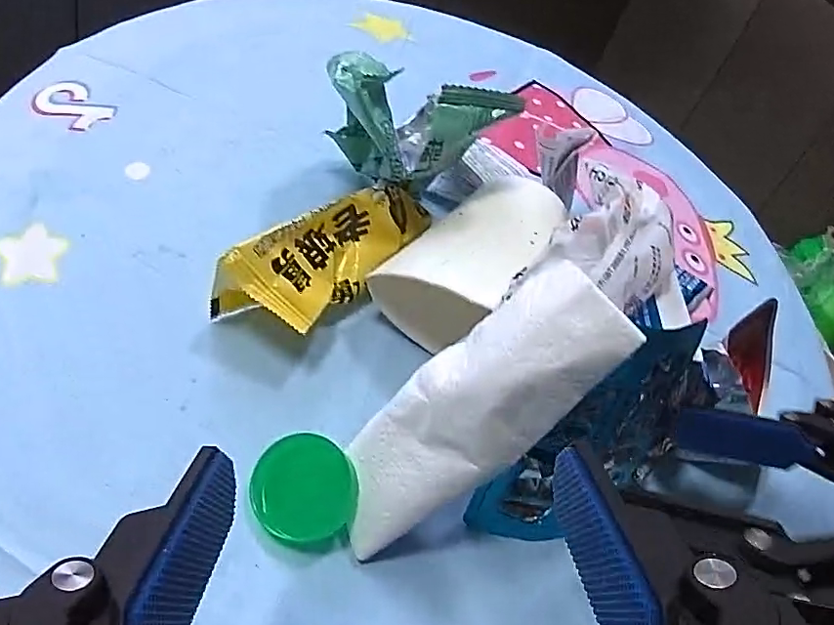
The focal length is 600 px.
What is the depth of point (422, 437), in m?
0.184
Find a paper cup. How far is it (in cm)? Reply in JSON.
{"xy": [473, 261], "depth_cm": 23.7}
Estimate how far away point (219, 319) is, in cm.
24.2
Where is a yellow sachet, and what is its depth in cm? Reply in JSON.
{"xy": [316, 261], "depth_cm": 24.6}
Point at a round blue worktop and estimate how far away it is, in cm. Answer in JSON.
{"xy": [44, 358], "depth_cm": 20.6}
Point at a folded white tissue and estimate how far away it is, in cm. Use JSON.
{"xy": [494, 388], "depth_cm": 17.0}
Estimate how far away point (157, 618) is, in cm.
7.1
